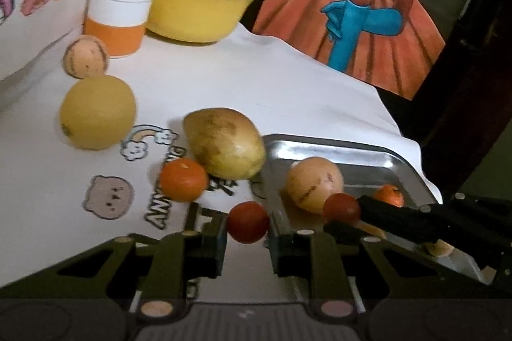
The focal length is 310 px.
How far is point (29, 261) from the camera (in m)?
0.131
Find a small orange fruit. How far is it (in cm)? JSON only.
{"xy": [183, 179], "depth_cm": 19.8}
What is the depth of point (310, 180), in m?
0.227
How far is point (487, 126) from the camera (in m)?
0.708
